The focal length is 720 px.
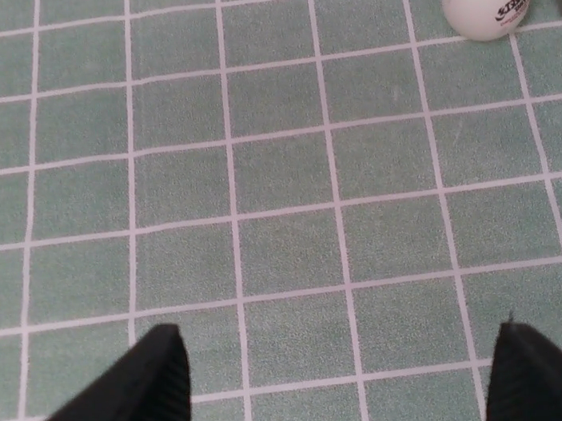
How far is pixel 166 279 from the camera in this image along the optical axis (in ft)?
1.067

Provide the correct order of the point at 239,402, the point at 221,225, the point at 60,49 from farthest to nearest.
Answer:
the point at 60,49 > the point at 221,225 > the point at 239,402

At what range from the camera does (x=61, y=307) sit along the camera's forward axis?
1.071 ft

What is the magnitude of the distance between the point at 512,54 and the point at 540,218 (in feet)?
0.276

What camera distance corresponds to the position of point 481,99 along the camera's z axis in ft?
1.103

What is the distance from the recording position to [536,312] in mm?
301

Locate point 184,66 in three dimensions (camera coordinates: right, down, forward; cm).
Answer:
(-4.8, -7.2, 36.2)

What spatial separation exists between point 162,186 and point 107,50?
83 mm

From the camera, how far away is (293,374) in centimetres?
30.4

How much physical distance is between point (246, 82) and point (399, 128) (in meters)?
0.079

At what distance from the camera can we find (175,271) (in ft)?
1.069

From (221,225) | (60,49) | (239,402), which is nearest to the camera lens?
(239,402)

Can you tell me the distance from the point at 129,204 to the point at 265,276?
0.241 ft

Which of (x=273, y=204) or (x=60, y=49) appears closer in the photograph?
(x=273, y=204)

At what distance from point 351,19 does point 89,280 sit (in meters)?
0.178

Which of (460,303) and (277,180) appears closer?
(460,303)

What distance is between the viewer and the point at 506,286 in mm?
306

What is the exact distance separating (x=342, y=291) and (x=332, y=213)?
0.120ft

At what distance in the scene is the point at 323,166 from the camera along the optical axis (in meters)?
0.334

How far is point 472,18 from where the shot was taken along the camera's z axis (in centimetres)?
32.7

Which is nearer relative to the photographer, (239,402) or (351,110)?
(239,402)

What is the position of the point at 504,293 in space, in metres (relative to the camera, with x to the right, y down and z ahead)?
(0.096, 0.036, 0.305)

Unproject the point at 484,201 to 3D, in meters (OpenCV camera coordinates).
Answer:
(0.092, -0.004, 0.319)
